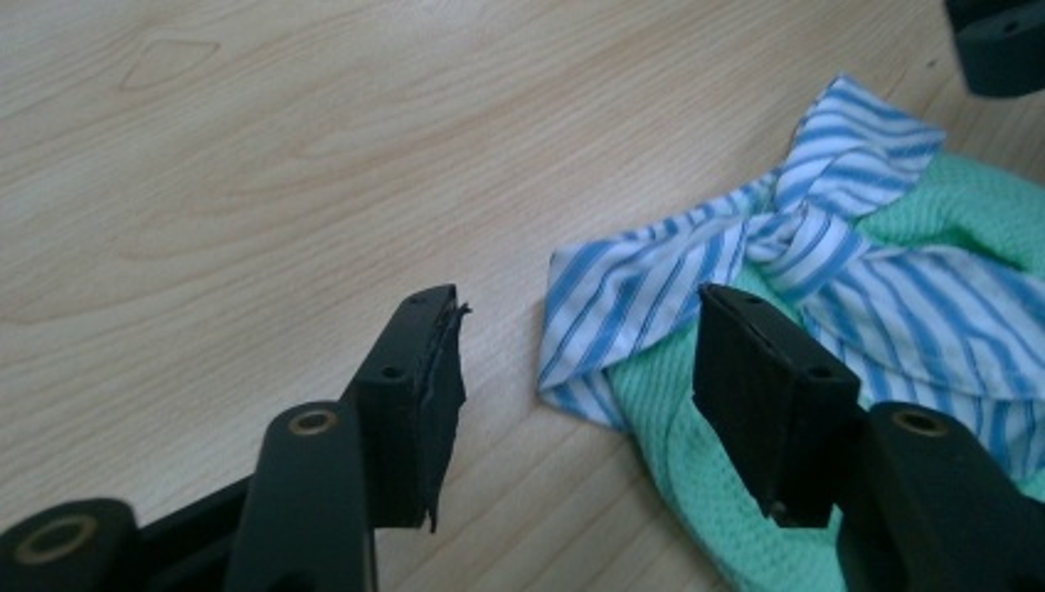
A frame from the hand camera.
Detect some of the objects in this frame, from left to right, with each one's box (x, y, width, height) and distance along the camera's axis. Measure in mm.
1. blue striped fabric: [537, 76, 508, 400], 134 mm
2. green cloth: [609, 153, 436, 439], 155 mm

